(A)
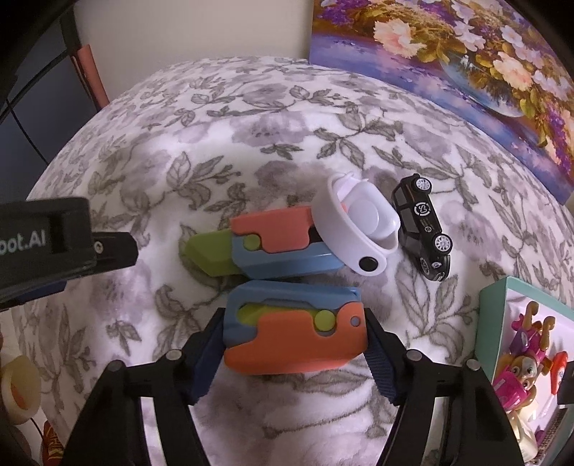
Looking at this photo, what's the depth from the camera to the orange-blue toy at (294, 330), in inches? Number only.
3.9
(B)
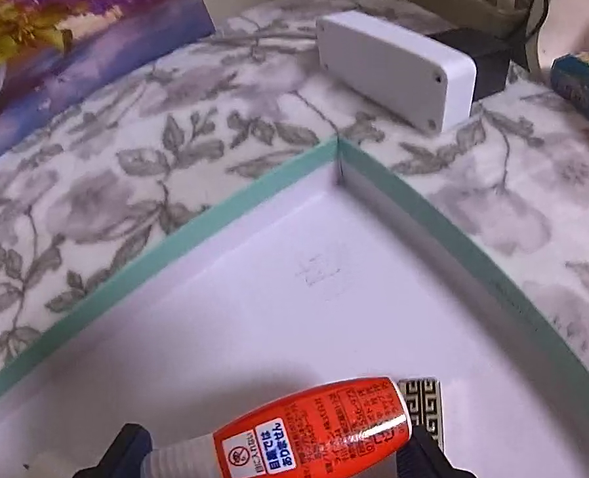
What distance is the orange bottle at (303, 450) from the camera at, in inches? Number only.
3.6
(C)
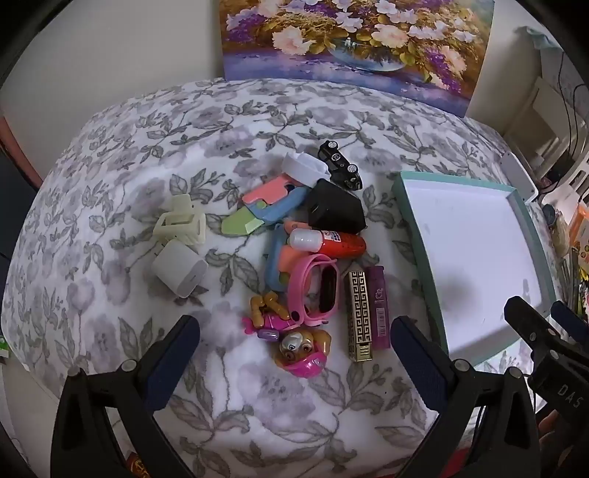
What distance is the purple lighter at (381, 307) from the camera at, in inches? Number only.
7.6
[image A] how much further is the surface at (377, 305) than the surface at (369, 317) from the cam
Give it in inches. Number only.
0.8
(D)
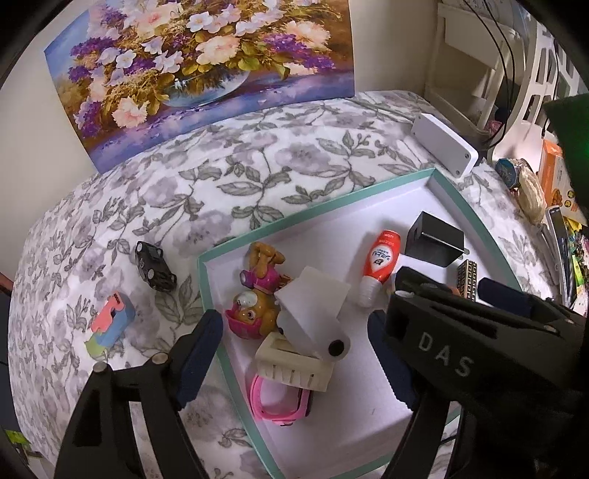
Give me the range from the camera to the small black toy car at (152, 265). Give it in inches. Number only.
8.3
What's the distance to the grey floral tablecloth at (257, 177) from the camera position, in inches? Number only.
11.0
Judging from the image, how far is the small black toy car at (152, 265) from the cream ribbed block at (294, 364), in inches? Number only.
7.1
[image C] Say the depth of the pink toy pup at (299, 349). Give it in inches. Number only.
6.4
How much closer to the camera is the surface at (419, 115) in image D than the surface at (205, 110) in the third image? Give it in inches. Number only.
2.7
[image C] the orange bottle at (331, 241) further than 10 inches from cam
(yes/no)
no
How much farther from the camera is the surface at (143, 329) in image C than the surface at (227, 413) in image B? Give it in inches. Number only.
1.2
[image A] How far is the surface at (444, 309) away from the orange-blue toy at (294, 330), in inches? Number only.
4.1
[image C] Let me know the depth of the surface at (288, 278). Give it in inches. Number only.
7.7
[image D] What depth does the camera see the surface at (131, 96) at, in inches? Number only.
10.4
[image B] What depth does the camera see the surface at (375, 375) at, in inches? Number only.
6.1
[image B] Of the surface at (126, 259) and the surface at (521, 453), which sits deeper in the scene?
surface at (126, 259)
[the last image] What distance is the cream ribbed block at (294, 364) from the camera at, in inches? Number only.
5.2
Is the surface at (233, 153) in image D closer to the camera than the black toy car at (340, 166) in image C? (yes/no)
no
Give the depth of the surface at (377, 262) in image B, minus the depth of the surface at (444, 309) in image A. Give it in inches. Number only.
2.7
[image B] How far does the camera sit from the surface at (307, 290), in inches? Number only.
7.2
